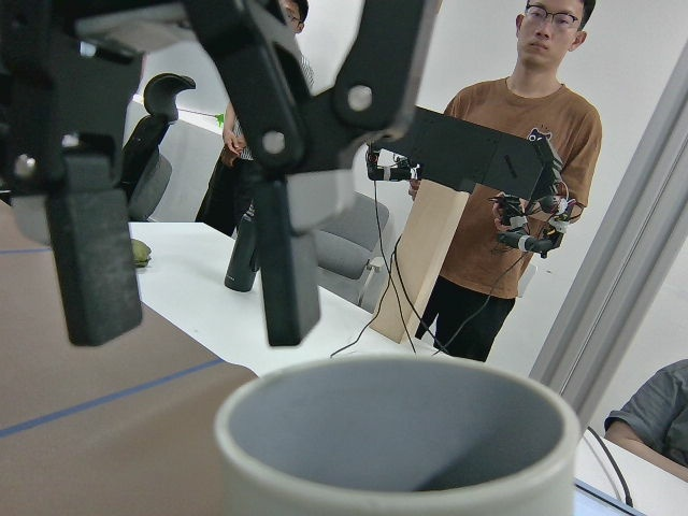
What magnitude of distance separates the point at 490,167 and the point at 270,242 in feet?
3.401

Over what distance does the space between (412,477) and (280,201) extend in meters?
0.102

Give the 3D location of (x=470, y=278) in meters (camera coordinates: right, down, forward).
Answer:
(0.384, 0.069, 1.530)

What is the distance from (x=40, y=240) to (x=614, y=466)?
42.74 inches

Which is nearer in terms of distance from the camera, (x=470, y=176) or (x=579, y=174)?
(x=470, y=176)

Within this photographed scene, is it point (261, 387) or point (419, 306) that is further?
point (419, 306)

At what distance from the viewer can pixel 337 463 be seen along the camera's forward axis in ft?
0.514

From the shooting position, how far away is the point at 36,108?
0.339 feet

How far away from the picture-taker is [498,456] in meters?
0.144

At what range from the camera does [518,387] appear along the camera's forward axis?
0.141 m

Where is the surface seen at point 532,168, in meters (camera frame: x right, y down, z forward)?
(0.389, -0.183, 1.034)

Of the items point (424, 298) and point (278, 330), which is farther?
point (424, 298)

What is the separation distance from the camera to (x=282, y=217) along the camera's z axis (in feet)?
0.370

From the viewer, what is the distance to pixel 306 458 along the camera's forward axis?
15.2 cm

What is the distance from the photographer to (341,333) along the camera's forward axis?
117.0 centimetres

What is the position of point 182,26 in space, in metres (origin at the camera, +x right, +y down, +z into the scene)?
(-0.034, -0.048, 0.103)

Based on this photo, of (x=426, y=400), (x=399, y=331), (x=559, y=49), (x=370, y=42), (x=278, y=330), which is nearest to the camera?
(x=370, y=42)

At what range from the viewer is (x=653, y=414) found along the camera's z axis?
1190 mm

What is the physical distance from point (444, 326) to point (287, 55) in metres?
1.549

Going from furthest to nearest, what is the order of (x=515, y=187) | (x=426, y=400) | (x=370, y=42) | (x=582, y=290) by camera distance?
1. (x=515, y=187)
2. (x=582, y=290)
3. (x=426, y=400)
4. (x=370, y=42)

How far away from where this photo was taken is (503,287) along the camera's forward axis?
1522 mm

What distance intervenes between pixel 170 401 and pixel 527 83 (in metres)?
1.395

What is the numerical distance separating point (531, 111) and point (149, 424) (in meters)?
1.391
